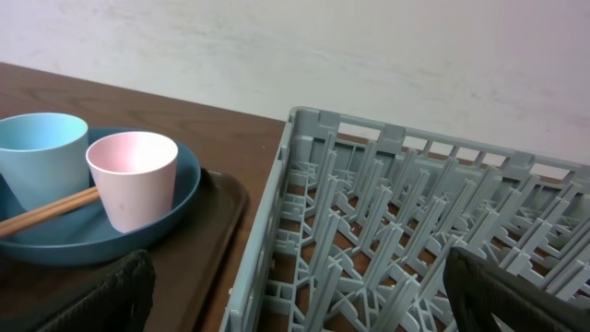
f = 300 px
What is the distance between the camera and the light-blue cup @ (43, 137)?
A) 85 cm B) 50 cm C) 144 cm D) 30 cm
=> D
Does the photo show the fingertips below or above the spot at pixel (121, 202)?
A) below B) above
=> A
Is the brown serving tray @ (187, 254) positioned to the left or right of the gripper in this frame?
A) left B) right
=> A
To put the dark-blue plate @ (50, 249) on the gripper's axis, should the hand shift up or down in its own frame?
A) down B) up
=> A
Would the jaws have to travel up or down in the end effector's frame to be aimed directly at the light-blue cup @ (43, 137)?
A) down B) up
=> A
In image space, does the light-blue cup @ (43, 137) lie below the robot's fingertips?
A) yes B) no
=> B
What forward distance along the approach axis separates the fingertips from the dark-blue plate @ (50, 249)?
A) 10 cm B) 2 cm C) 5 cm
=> A
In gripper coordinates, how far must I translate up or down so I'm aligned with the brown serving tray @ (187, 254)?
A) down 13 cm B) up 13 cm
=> A
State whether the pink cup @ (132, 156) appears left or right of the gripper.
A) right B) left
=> B
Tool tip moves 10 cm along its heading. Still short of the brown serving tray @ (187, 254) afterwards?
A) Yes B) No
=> A
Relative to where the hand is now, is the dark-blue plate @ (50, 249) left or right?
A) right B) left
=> B
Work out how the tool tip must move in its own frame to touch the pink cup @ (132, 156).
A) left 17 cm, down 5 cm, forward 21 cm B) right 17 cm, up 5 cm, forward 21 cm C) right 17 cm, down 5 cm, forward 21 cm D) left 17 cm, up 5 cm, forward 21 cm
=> A
